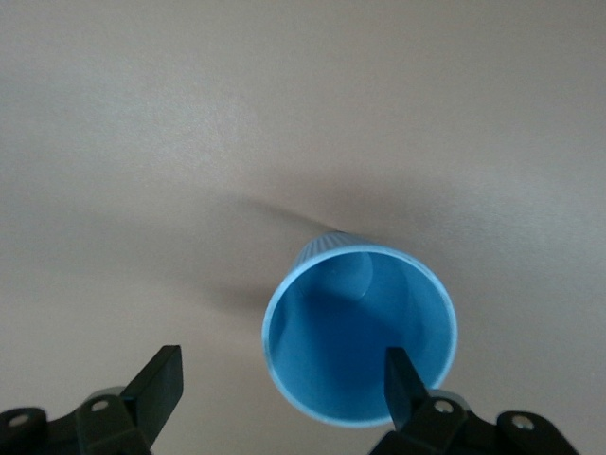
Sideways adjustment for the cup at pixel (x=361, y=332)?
Right: 0.045 metres.
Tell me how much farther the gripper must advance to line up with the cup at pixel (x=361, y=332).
0.067 metres.
